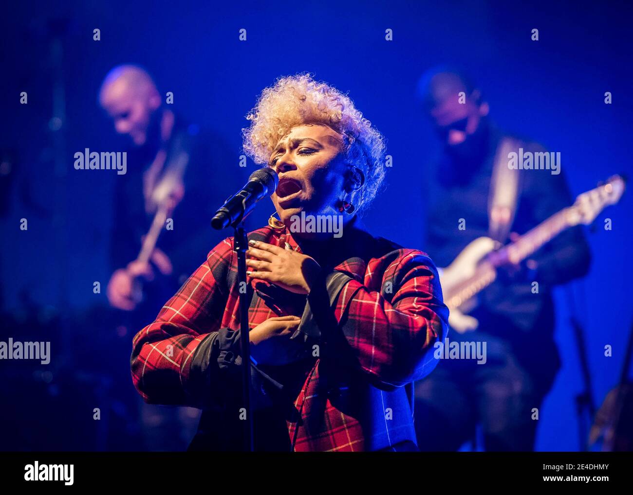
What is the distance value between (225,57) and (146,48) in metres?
0.37

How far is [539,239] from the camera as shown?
2.84 metres

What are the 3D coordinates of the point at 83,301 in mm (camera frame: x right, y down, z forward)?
(-1101, 254, 2768)

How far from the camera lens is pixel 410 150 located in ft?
9.17

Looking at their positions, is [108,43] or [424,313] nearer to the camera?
[424,313]

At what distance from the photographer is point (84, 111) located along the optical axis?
280cm

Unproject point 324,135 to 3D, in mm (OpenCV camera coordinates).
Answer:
(27, -403, 2109)

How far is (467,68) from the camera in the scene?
279 centimetres

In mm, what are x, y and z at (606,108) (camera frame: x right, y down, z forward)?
(1415, -679, 2857)

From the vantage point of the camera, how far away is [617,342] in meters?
2.79

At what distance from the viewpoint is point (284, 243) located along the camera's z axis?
209 centimetres

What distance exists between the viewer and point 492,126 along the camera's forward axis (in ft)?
9.22

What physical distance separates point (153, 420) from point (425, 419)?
1.32 meters

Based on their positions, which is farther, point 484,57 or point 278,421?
point 484,57

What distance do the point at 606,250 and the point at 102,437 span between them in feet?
8.35

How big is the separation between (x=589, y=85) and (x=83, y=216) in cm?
253

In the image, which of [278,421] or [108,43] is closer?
[278,421]

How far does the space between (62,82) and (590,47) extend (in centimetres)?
256

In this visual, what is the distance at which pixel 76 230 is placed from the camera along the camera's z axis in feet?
9.20

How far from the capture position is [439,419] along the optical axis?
9.39 feet
